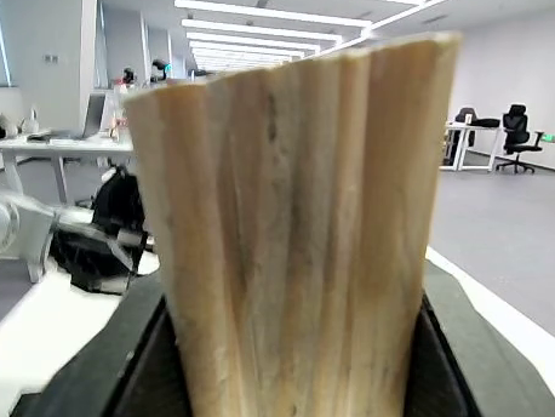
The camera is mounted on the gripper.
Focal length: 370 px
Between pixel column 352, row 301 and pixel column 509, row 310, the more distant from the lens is pixel column 509, row 310.
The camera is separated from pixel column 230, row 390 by 7.0 cm.
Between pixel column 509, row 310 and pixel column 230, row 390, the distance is 62.8 cm.
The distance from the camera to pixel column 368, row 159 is 5.9 cm.
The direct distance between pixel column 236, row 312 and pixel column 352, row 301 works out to 2.1 cm.
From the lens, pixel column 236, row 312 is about 6.6 cm away.
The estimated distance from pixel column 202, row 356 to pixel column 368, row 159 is 4.7 cm.
